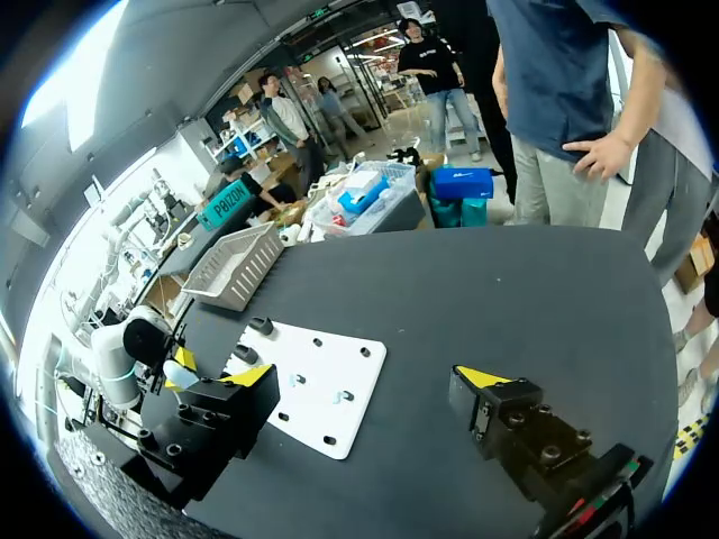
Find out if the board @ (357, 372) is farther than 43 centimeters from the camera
No.
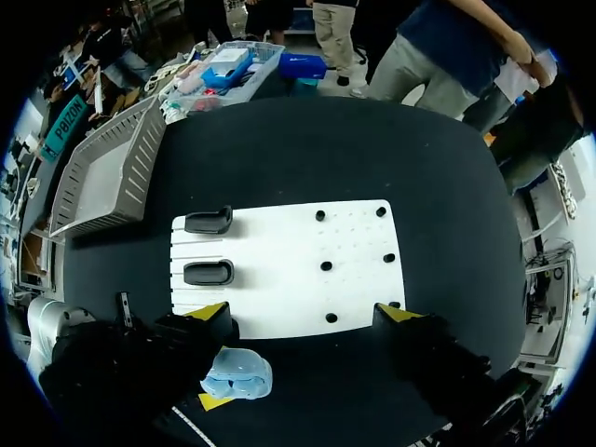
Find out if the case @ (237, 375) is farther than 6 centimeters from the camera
Yes.
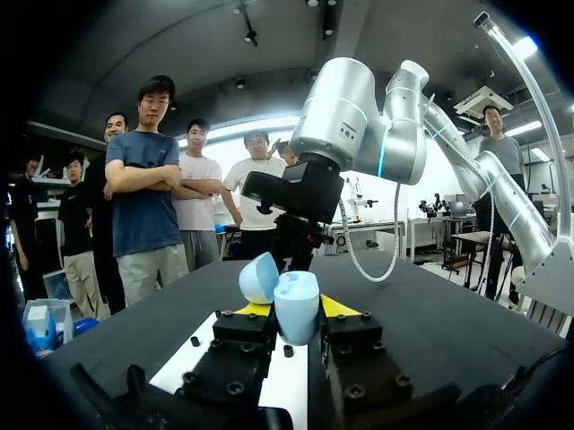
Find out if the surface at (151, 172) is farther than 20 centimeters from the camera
Yes.
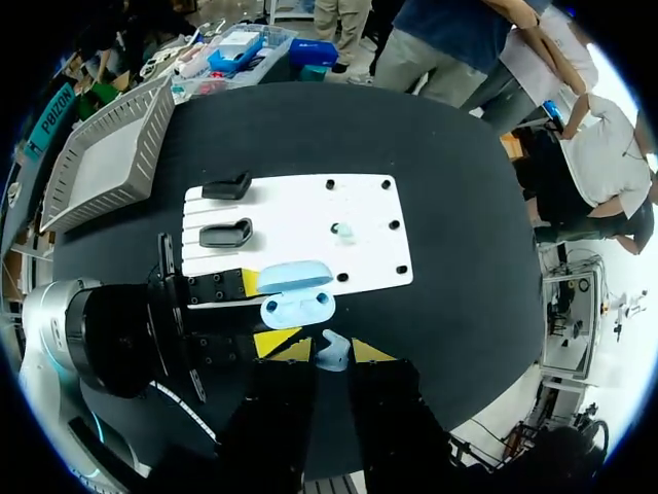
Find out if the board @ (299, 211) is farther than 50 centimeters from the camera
No.
